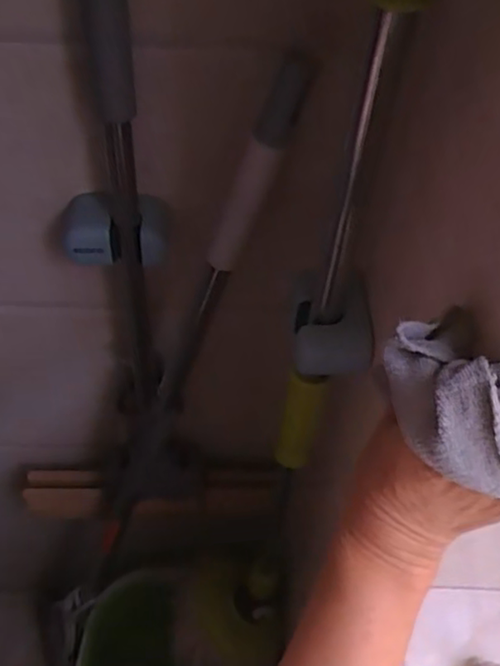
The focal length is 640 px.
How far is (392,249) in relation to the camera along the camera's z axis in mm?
623

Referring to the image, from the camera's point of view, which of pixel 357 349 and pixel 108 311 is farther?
pixel 108 311

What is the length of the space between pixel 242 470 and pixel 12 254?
0.478 m

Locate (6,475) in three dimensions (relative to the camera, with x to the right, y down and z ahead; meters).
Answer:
(-0.399, 0.233, 1.036)

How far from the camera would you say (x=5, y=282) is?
72.0 cm

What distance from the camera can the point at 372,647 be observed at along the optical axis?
0.301m

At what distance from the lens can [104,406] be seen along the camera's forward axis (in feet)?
2.934

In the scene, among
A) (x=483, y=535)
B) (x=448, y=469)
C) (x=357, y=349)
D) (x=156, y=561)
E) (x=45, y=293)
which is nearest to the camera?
(x=448, y=469)

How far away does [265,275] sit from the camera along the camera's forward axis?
72.3 centimetres

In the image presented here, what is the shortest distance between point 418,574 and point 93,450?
0.743m

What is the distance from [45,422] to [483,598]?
26.52 inches

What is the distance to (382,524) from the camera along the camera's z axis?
1.019ft

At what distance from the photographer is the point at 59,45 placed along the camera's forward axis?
0.530 metres

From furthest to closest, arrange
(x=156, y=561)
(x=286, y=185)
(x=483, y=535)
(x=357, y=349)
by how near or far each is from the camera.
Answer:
(x=156, y=561)
(x=286, y=185)
(x=357, y=349)
(x=483, y=535)

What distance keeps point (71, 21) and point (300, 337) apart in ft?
1.009

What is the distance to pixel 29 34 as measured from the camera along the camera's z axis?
528mm

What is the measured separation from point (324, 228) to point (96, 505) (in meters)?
0.567

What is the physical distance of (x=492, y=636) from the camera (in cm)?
43.5

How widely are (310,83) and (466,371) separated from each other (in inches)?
13.07

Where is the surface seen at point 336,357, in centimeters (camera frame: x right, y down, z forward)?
(6.8, 2.0, 50.6)

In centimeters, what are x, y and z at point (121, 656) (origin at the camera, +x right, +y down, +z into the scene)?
(-24.5, 61.6, 119.4)

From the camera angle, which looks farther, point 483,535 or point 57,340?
point 57,340
